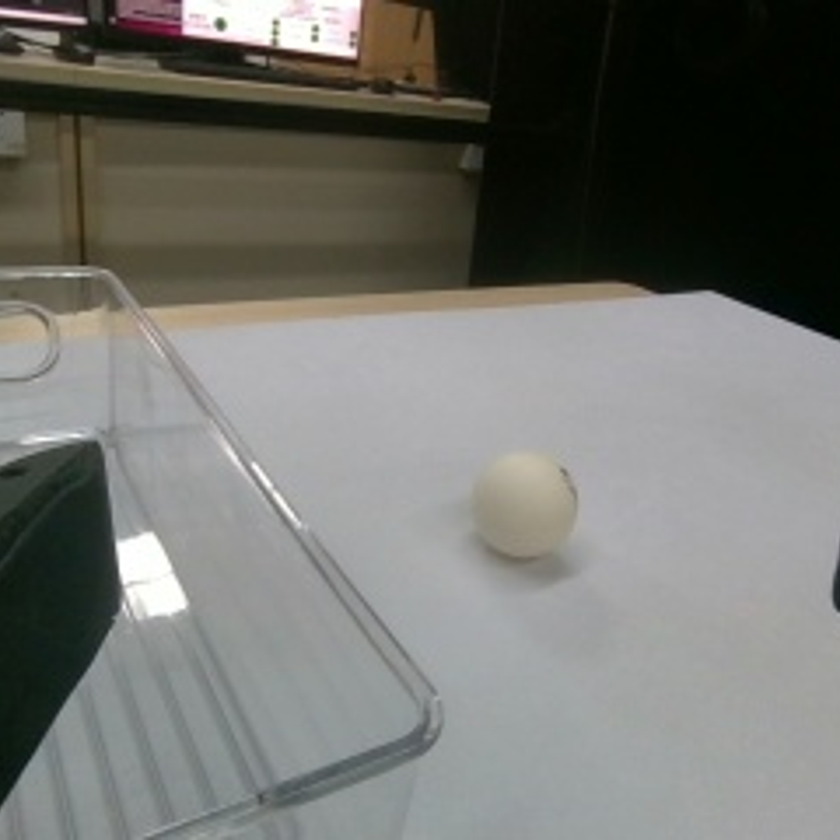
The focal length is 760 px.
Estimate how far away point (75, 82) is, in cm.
127.1
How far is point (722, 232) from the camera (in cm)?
120.8
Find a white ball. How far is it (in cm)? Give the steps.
Location: (526, 498)
Opposite edges: (474, 505), (575, 505)
Span in the image = 575 - 474 = 101 px
Physical span ≈ 3.7 cm
Depth = focal length × physical span / span in the image = 760 × 3.7 / 101 = 27.8 cm
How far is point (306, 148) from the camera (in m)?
1.597
